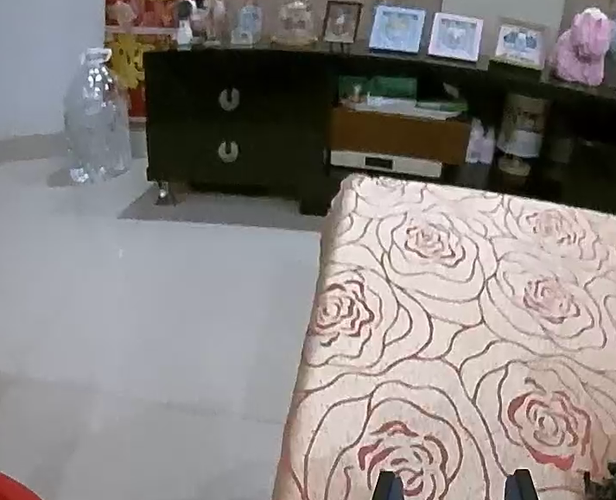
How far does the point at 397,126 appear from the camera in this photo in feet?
4.45

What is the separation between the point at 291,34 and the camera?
1.34 metres

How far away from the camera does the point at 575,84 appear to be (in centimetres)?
120.0

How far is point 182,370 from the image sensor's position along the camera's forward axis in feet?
3.01

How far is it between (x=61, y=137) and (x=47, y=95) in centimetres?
18.9

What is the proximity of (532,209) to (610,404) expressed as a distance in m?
0.31

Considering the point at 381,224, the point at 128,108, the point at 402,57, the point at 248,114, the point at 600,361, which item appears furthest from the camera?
the point at 128,108

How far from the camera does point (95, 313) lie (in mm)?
1077

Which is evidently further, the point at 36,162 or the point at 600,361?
the point at 36,162

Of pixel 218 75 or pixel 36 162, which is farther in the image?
pixel 36 162

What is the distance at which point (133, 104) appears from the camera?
1.84 meters

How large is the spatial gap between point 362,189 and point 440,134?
85.1 centimetres

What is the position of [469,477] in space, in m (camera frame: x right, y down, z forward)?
(0.081, 0.118, 0.250)

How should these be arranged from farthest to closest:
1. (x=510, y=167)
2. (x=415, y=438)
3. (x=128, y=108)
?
(x=128, y=108), (x=510, y=167), (x=415, y=438)

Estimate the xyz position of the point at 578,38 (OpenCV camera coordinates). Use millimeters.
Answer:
(625, -565, 1149)

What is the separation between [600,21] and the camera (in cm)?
110.2

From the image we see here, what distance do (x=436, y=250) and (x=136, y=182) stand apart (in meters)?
1.41

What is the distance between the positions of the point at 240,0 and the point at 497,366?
1636mm

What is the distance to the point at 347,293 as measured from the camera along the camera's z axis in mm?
400

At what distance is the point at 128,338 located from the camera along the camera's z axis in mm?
1004

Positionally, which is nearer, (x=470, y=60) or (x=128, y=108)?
(x=470, y=60)

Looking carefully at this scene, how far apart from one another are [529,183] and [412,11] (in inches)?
23.99

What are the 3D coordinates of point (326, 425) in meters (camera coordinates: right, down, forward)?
(0.008, 0.096, 0.284)
